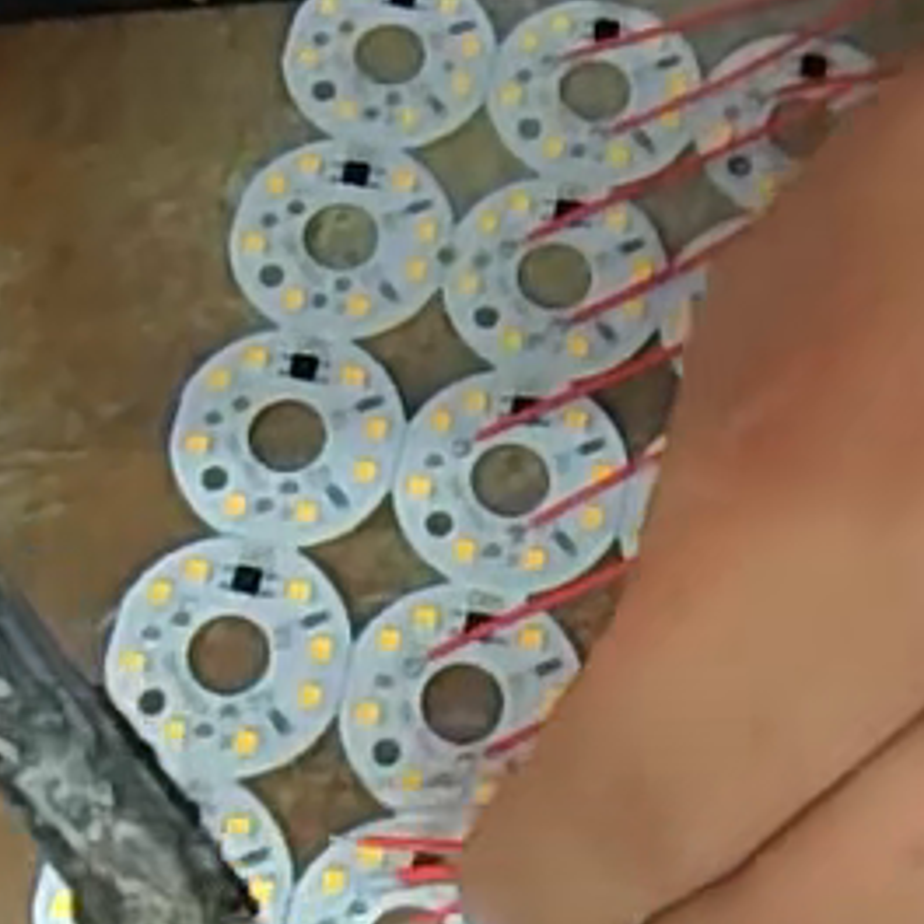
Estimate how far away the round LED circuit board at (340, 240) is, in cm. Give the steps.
Endpoints: (228, 240), (450, 240)
True size ≈ 3.1 cm
Size in pixels = 450 − 228 = 222 px
Focal length ≈ 1980 px
Depth = focal length × true size ÷ size in pixels = 1980 × 3.1 ÷ 222 = 27.6 cm
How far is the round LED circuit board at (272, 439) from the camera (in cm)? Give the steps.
Endpoints: (169, 436), (403, 436)
True size ≈ 3.1 cm
Size in pixels = 403 − 169 = 234 px
Depth = focal length × true size ÷ size in pixels = 1980 × 3.1 ÷ 234 = 26.2 cm
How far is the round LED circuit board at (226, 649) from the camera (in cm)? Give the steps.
Endpoints: (221, 536), (221, 786)
True size ≈ 3.2 cm
Size in pixels = 786 − 536 = 250 px
Depth = focal length × true size ÷ size in pixels = 1980 × 3.2 ÷ 250 = 25.3 cm
